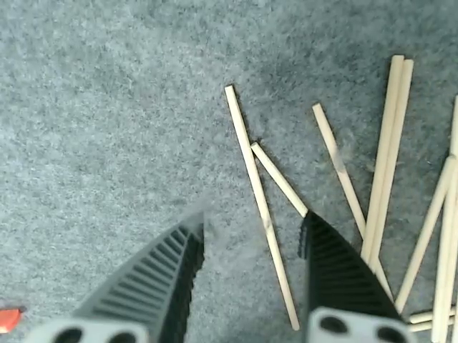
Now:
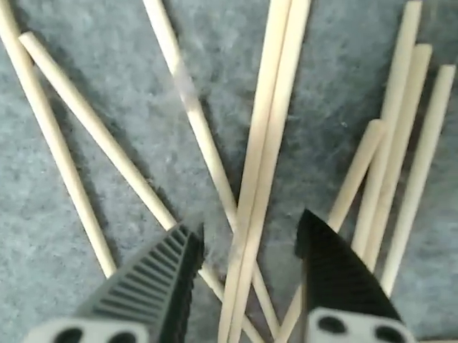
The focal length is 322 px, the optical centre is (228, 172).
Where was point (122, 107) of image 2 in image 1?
[297, 172]
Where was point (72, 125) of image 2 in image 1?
[267, 187]
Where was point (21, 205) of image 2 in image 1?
[227, 240]
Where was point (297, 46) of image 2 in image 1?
[401, 126]
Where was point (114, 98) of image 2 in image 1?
[293, 168]
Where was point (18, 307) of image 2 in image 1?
[213, 315]
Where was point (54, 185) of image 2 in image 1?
[251, 224]
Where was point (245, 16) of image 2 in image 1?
[369, 115]
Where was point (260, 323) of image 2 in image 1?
hidden
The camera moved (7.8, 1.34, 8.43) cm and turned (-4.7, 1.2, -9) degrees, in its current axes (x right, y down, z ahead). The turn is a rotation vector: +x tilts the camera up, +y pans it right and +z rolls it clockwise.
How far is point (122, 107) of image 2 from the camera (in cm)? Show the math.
In image 1: (297, 172)
Lens distortion: small
Without the rotation = (297, 172) rotated by (4.7, -1.2, 9) degrees = (291, 156)
Shift in x = 291 - 122 = 169 px
Pixels from centre = 291 - 228 = 63 px
Depth = (focal length * move right - pixels from centre * move ahead) / shift = (322 * 7.8 - 63 * 8.43) / 169 = (2511.6 - 531.09) / 169 = 1980.51 / 169 = 11.7 cm
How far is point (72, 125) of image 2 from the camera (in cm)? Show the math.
In image 1: (267, 187)
Lens distortion: small
Without the rotation = (267, 187) rotated by (4.7, -1.2, 9) degrees = (259, 166)
Shift in x = 259 - 72 = 187 px
Pixels from centre = 259 - 228 = 31 px
Depth = (focal length * move right - pixels from centre * move ahead) / shift = (322 * 7.8 - 31 * 8.43) / 187 = (2511.6 - 261.33) / 187 = 2250.27 / 187 = 12.0 cm
